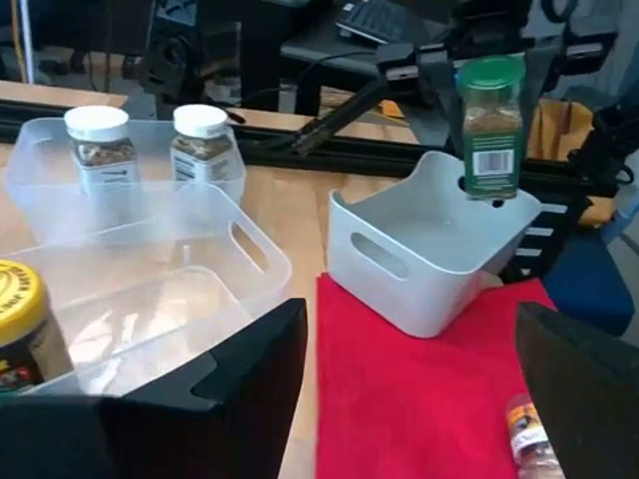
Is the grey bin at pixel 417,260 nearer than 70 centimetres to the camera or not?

Yes

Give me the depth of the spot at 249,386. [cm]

6.9

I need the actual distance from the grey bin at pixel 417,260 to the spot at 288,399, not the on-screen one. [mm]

234

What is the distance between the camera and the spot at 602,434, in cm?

6.7

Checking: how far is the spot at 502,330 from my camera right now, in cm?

36.4

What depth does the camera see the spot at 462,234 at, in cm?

48.1

